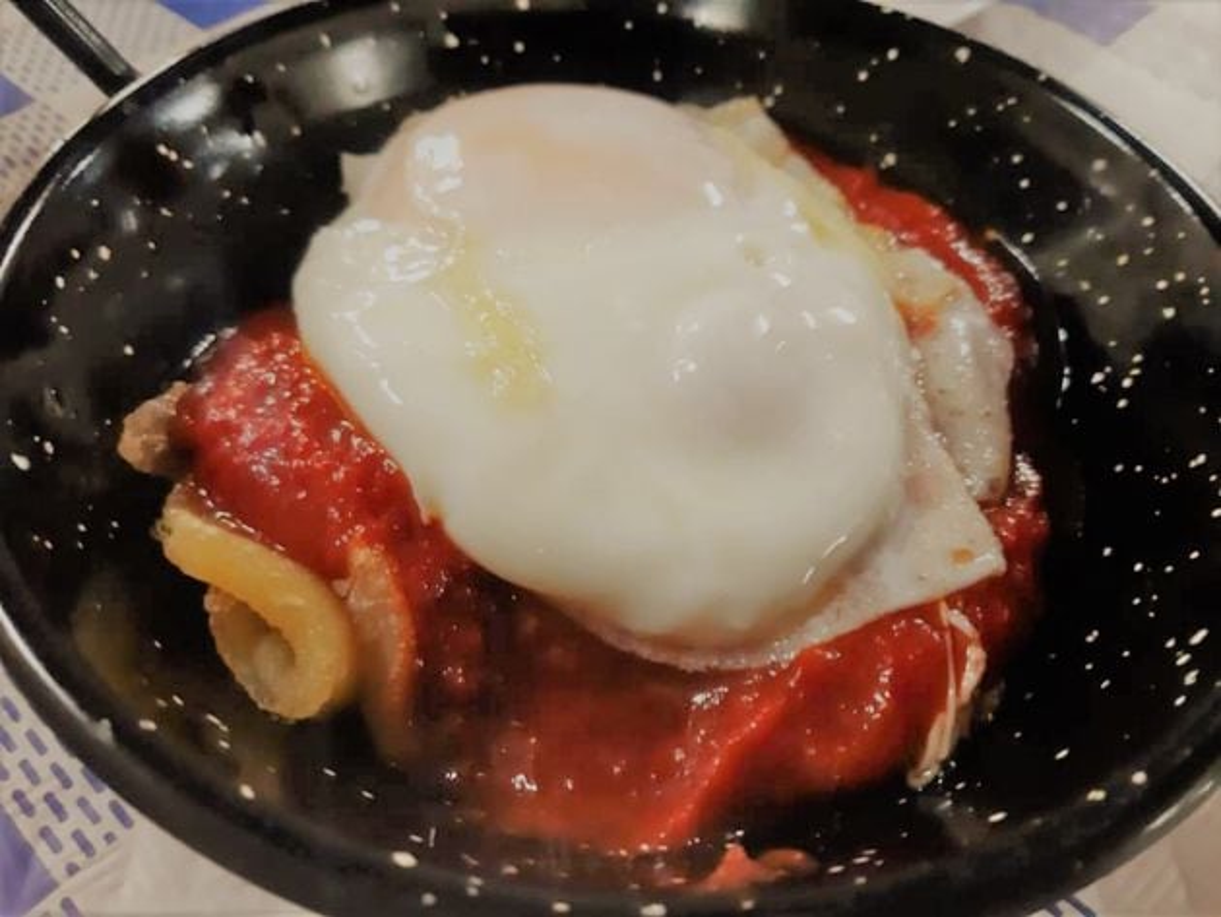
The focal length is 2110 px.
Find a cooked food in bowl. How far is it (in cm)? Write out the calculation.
Location: (617, 466)
Edge pixels: (121, 442), (1035, 489)
Span in pixels = sqrt((1035 - 121)^2 + (489 - 442)^2) = 915 px
True span ≈ 12.8 cm
Distance = focal length * true span / span in pixels = 2110 * 12.8 / 915 = 29.5 cm
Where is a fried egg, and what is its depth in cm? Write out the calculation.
Location: (642, 371)
Edge pixels: (363, 173), (944, 592)
Span in pixels = sqrt((944 - 363)^2 + (592 - 173)^2) = 716 px
True span ≈ 10.1 cm
Distance = focal length * true span / span in pixels = 2110 * 10.1 / 716 = 29.8 cm
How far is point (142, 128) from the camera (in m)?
0.331
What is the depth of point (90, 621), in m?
0.276
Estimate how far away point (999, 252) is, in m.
0.357
